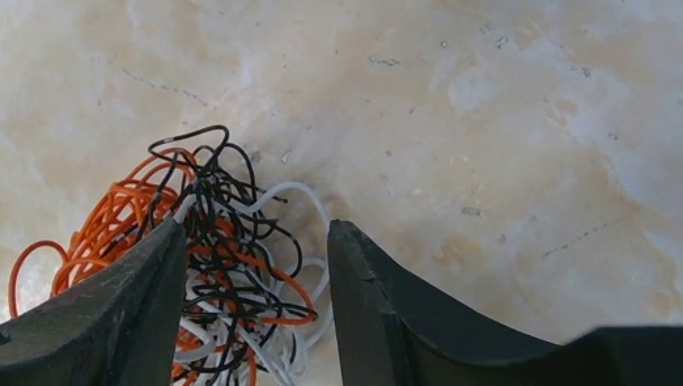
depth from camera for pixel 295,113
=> 22.0 cm.
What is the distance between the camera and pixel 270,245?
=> 21.9 cm.
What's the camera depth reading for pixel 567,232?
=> 19.1 cm.
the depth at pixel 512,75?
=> 19.7 cm.
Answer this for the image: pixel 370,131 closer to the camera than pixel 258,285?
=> No.
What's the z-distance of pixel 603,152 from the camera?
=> 18.9 cm.
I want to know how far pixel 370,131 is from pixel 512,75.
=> 5.2 cm.
